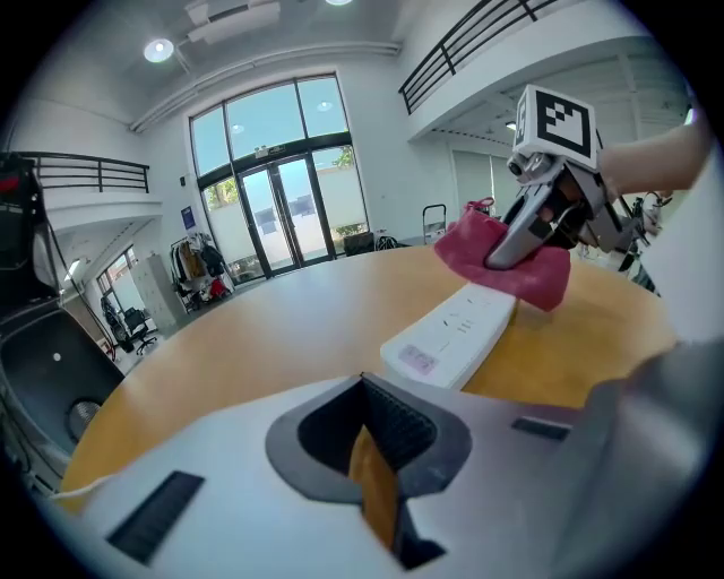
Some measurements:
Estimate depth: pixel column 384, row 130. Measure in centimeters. Looks like 293.8 centimeters.
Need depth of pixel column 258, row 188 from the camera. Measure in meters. Around 3.034 meters.
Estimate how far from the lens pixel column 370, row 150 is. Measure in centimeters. Estimated at 308.0 centimeters.
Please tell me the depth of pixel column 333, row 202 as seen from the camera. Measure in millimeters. That's 3551 millimeters.
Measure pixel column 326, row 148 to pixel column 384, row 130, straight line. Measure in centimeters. They're about 133.7 centimeters apart.
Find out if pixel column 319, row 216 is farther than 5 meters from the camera no
